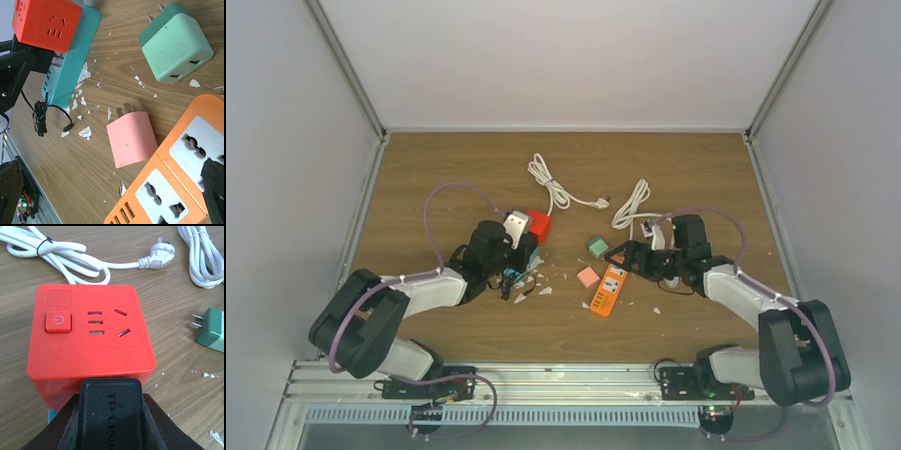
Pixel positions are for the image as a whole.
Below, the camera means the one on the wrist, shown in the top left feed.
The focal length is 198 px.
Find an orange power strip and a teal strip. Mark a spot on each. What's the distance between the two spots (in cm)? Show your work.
Orange power strip: pixel (185, 169), depth ≈ 12.2 cm
Teal strip: pixel (72, 48), depth ≈ 25.9 cm
Offset in the image plane ≈ 14.9 cm
Depth offset = 25.9 - 12.2 = 13.7 cm
Total distance = sqrt(offset in the image plane^2 + depth offset^2) = sqrt(14.9^2 + 13.7^2) = 20.2 cm
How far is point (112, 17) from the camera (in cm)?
23.5
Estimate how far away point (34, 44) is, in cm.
22.3
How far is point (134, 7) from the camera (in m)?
0.206
